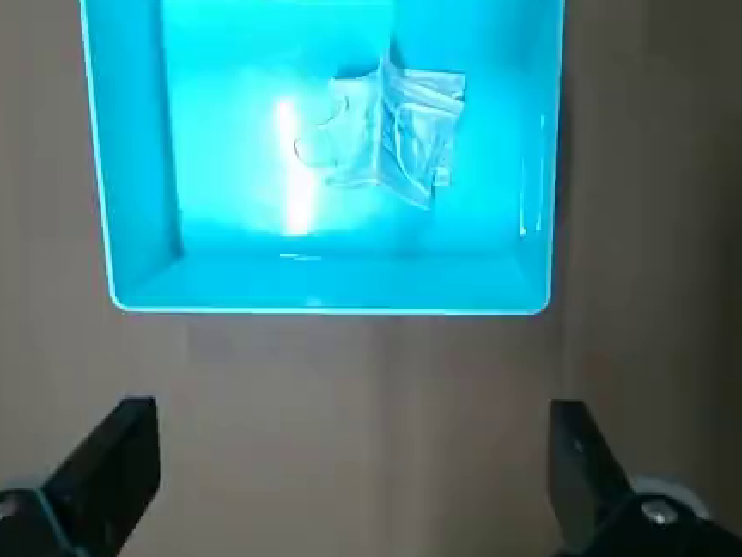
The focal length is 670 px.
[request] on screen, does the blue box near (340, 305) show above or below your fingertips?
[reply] Above
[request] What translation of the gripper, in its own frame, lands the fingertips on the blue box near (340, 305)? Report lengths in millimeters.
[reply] 35 millimeters to the left, 71 millimeters down and 323 millimeters forward
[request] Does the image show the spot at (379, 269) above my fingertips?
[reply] Yes
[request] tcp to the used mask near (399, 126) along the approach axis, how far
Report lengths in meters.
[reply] About 0.391 meters
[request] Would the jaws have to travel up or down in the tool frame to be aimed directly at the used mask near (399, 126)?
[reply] Up
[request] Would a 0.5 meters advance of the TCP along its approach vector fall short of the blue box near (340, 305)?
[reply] No
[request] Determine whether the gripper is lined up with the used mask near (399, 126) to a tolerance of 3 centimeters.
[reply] No
